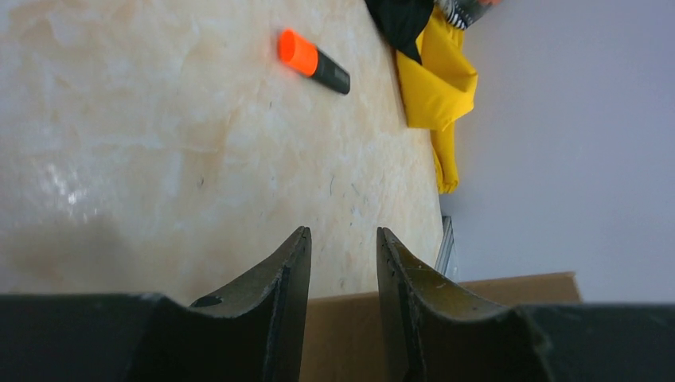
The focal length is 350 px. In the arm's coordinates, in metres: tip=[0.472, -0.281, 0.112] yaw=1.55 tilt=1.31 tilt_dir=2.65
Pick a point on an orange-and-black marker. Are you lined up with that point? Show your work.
Orange-and-black marker: pixel (301, 55)
Going straight down, the gripper lands at: (202, 238)
Error right in the image ≈ 0.062 m
Error up in the image ≈ 0.141 m
Image right, in the arm's axes = (cos(yaw), sin(yaw)) = (cos(1.55), sin(1.55)) = (0.021, 1.000)
Image up, in the arm's axes = (-sin(yaw), cos(yaw)) = (-1.000, 0.021)
Move = error right × image right + error up × image up = 0.062 × (0.021, 1.000) + 0.141 × (-1.000, 0.021) = (-0.140, 0.065) m
New position = tip + move = (0.472, -0.281) + (-0.140, 0.065) = (0.332, -0.216) m
Length of the move = √((-0.140)² + 0.065²) = 0.154 m
Lined up (within 0.02 m)? 0.154 ≥ 0.02, so no
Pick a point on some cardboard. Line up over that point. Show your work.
Cardboard: pixel (343, 348)
Going straight down, the gripper lands at: (202, 238)
Error right in the image ≈ 0.009 m
Error up in the image ≈ -0.049 m
Image right, in the arm's axes = (cos(yaw), sin(yaw)) = (cos(1.55), sin(1.55)) = (0.021, 1.000)
Image up, in the arm's axes = (-sin(yaw), cos(yaw)) = (-1.000, 0.021)
Move = error right × image right + error up × image up = 0.009 × (0.021, 1.000) + (-0.049) × (-1.000, 0.021) = (0.049, 0.008) m
New position = tip + move = (0.472, -0.281) + (0.049, 0.008) = (0.521, -0.273) m
Length of the move = √(0.049² + 0.008²) = 0.050 m
Lined up before moving (within 0.02 m)? 0.050 ≥ 0.02, so no
